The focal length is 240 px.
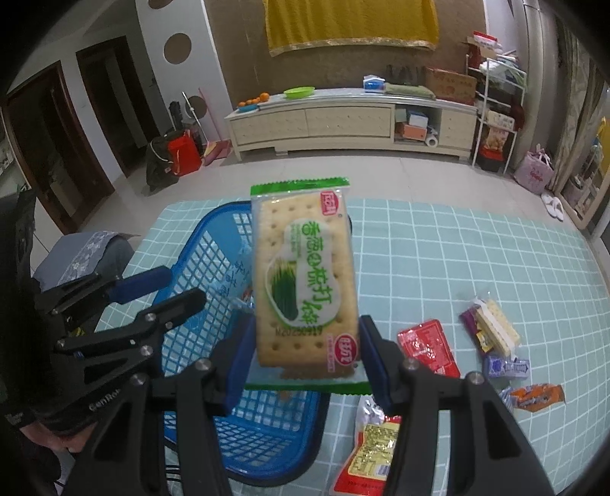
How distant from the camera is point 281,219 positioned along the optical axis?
136 millimetres

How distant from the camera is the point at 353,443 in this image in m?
0.18

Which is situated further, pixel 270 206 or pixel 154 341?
pixel 270 206

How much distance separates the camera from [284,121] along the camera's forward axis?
49.73 inches

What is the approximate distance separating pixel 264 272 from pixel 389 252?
0.24 m

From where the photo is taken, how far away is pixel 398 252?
1.049 ft

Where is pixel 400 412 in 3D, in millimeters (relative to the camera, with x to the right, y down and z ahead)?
(31, 51, 61)

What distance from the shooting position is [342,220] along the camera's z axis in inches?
5.13

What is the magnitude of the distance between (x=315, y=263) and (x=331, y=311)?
0.03 m

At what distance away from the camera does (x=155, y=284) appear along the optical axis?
0.15 meters

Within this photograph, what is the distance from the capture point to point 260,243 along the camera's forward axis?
131mm

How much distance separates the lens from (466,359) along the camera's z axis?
20.7 cm

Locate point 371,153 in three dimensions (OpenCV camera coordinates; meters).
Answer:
(0.405, -0.668, 1.342)

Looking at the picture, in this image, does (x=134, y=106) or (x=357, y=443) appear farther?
(x=134, y=106)

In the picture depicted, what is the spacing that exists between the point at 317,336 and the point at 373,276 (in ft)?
0.70

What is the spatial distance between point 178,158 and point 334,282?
71.31 inches

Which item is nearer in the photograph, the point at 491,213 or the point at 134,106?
the point at 491,213

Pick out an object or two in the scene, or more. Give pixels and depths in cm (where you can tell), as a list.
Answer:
- yellow-red packet (370, 450): 16.7 cm
- orange wrapper (538, 397)
- green-and-white cracker pack (305, 286): 11.6 cm
- purple sweet (505, 367)
- red packet (427, 347): 22.6 cm
